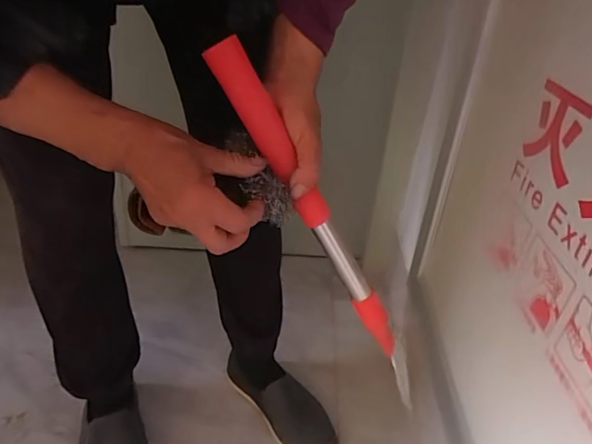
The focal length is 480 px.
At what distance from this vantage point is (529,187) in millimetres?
437

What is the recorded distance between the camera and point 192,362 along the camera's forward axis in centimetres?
83.0

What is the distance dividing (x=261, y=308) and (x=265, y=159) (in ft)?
1.000

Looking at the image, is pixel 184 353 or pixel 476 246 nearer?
pixel 476 246

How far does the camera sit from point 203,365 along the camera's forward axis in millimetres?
834

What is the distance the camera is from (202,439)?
651 millimetres

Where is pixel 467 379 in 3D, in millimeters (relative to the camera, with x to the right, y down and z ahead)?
(188, 173, 524)

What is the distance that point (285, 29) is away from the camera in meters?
0.407

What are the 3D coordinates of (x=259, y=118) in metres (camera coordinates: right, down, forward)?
(-0.030, -0.084, 0.387)

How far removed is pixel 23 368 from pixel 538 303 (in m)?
0.745

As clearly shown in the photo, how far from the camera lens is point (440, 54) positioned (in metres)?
0.782

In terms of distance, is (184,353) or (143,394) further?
(184,353)

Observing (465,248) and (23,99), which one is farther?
(465,248)

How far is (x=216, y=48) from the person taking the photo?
1.211 ft

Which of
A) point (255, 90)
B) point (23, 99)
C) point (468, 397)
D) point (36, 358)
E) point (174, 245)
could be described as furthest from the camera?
point (174, 245)

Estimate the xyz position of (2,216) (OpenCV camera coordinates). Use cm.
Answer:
(-74.4, -1.3, 119.3)

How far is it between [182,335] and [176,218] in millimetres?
541

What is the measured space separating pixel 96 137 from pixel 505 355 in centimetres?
44.9

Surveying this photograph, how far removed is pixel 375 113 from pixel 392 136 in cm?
5.4

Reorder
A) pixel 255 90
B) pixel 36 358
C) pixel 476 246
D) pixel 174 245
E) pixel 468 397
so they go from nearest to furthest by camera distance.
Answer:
pixel 255 90
pixel 468 397
pixel 476 246
pixel 36 358
pixel 174 245

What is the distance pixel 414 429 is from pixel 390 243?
0.354 meters

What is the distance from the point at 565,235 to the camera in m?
0.376

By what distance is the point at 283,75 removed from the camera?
40.6 cm
